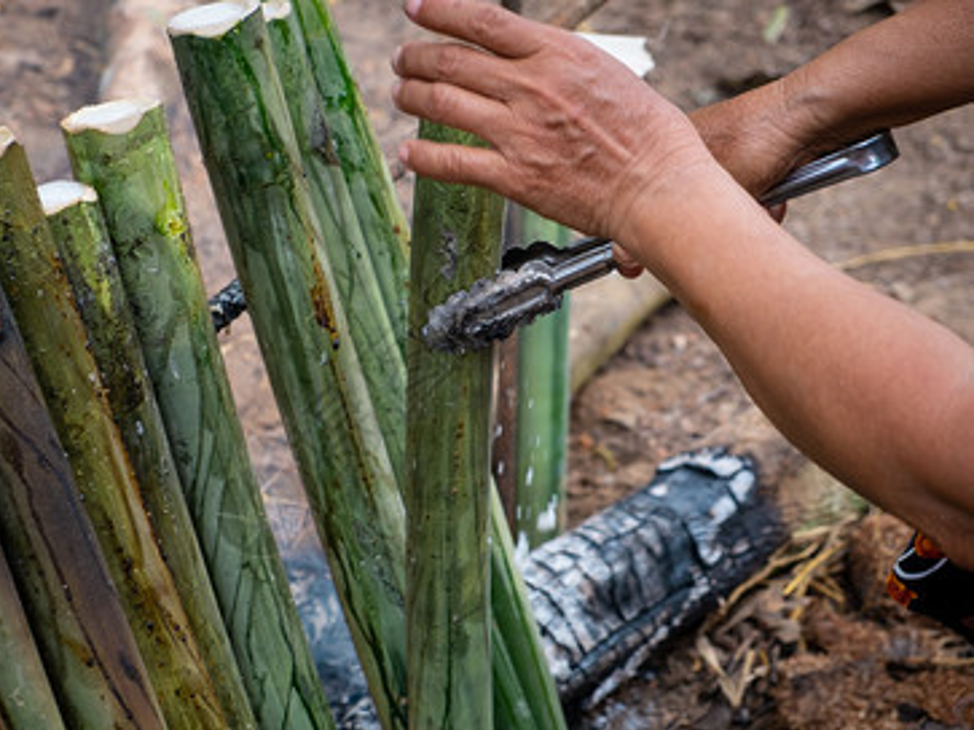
- hey which is further back, point 739,264 or point 755,122
= point 755,122
- How far into the scene is the tong handle, counting from the camera, in centimeters? No need to be exact.
= 107
- Depth estimate for the metal tongs, please. Answer in centimeters. No need to be exact.
= 106
